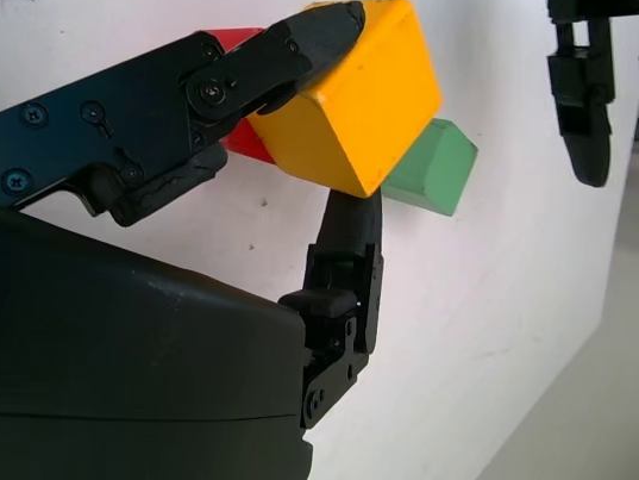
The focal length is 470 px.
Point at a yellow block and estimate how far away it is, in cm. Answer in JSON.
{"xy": [342, 135], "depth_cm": 13.2}
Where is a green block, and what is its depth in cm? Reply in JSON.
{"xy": [431, 175], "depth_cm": 24.8}
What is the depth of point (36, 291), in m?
0.056
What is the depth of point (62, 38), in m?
0.171
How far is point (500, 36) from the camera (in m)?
0.358
